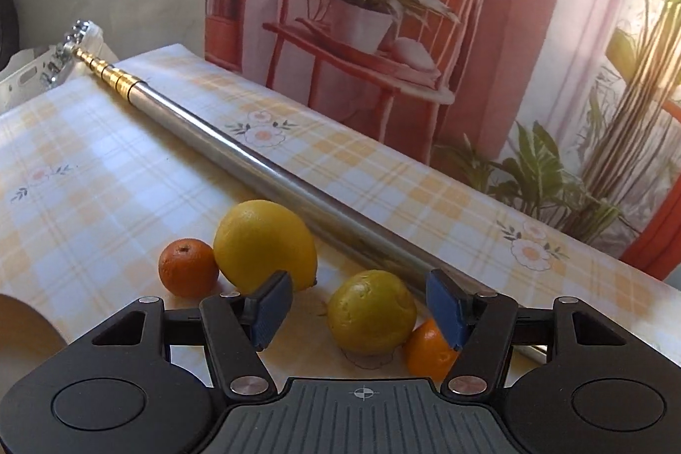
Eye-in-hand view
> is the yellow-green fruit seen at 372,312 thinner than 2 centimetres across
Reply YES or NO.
NO
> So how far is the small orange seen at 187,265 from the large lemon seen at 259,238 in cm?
Going straight from the small orange seen at 187,265 to the large lemon seen at 259,238 covers 4.7 centimetres.
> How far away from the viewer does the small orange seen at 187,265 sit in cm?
The small orange seen at 187,265 is at a depth of 19.5 centimetres.
